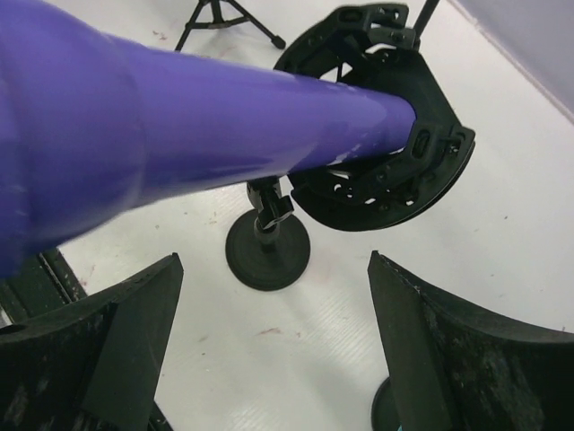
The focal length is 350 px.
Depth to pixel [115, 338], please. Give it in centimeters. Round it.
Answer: Estimated at 9 centimeters.
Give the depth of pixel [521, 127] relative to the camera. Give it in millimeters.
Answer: Approximately 529 millimeters.
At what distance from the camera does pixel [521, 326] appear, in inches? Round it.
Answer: Estimated at 3 inches.
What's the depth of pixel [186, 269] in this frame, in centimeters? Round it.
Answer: Maybe 45 centimeters.
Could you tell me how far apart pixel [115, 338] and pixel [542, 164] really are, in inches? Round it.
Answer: 24 inches or so.
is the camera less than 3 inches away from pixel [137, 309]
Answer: No
